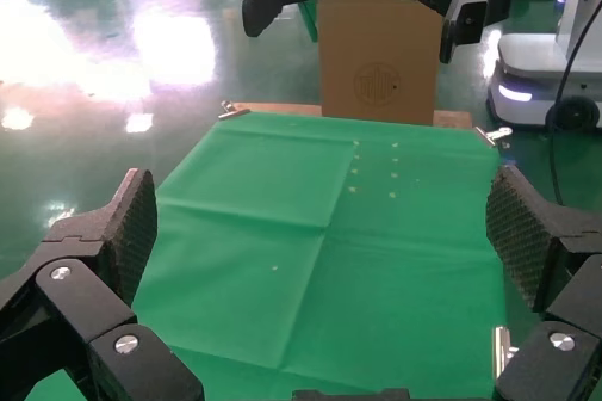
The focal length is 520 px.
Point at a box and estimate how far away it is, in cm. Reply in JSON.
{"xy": [379, 34], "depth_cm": 155.4}
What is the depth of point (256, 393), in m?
0.591
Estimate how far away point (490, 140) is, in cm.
101.0
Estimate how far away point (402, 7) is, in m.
1.499
